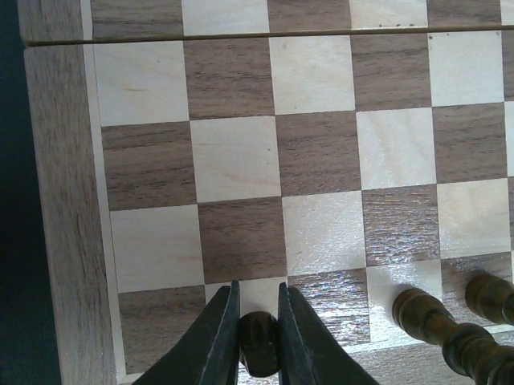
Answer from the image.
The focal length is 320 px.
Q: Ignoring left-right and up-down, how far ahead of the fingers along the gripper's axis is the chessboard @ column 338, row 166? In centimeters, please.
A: approximately 4 centimetres
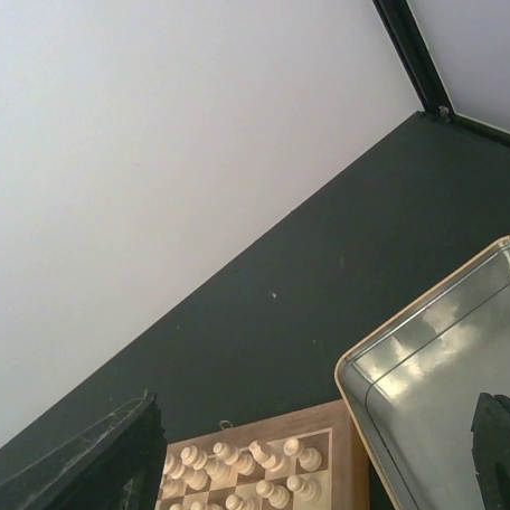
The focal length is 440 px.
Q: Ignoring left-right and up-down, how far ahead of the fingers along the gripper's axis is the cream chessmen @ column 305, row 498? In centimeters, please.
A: approximately 14 centimetres
